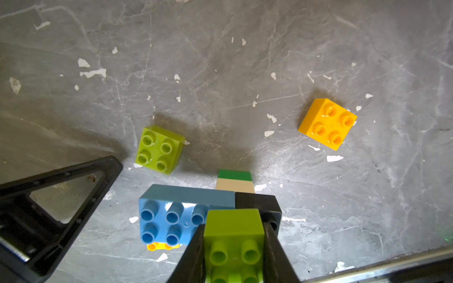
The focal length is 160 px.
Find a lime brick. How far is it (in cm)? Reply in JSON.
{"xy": [233, 236], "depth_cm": 7.3}
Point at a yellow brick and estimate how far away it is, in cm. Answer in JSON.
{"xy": [328, 122], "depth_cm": 13.5}
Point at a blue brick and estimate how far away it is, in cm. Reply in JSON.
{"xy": [173, 207], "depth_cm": 10.2}
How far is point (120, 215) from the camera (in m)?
0.172
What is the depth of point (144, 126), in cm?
15.2
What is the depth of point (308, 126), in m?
0.140
